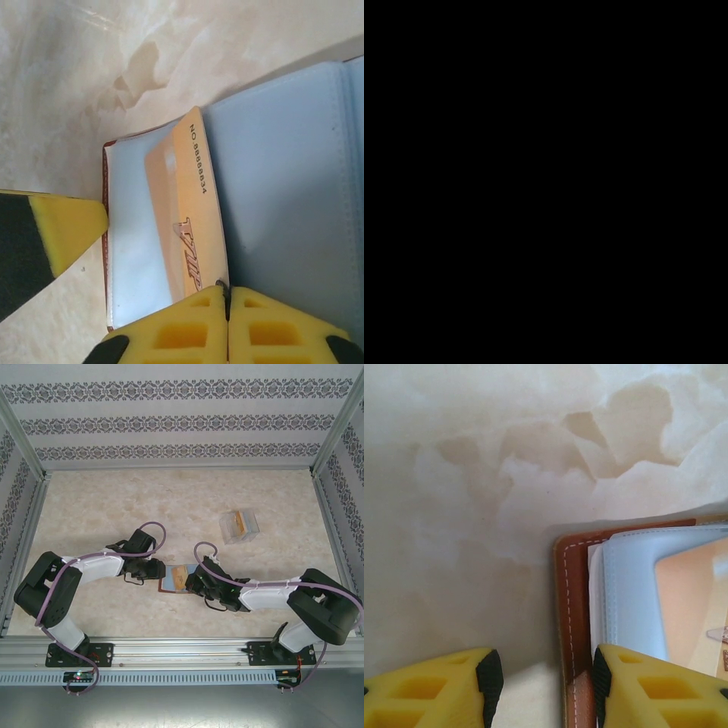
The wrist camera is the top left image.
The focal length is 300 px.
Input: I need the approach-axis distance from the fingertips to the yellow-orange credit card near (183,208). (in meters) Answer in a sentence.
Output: Along where the gripper points, the separation between its tips and the yellow-orange credit card near (183,208) is 0.035 meters.
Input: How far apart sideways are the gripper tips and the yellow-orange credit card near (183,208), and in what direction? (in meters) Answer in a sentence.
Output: The sideways correction needed to align the end effector with the yellow-orange credit card near (183,208) is 0.018 meters left.
